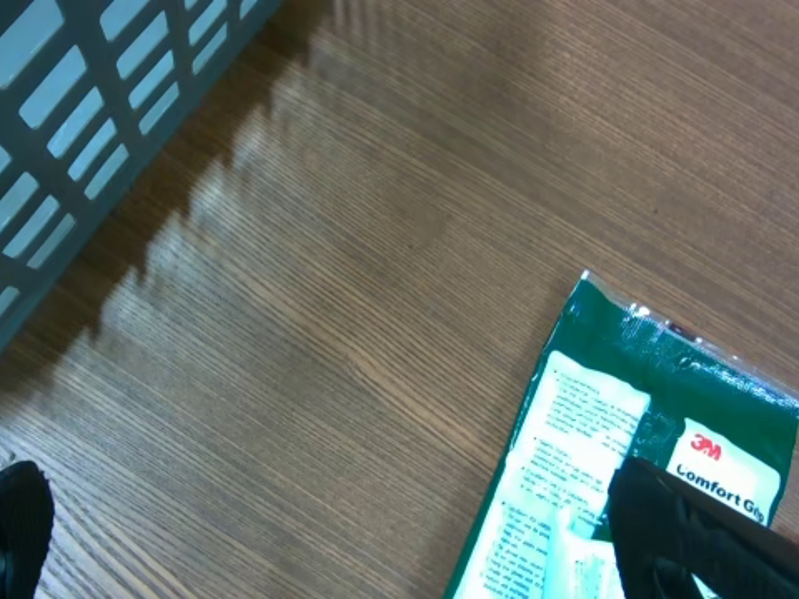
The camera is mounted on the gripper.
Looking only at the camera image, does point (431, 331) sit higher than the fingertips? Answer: Yes.
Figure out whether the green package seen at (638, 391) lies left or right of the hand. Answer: Right, judging by the image.
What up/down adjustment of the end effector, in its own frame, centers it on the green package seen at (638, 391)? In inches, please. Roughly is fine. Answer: Move the gripper 3 inches down.
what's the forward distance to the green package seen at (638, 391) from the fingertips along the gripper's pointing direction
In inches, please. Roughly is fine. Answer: Roughly 6 inches.
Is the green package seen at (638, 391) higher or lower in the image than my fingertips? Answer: The green package seen at (638, 391) is higher in the image.
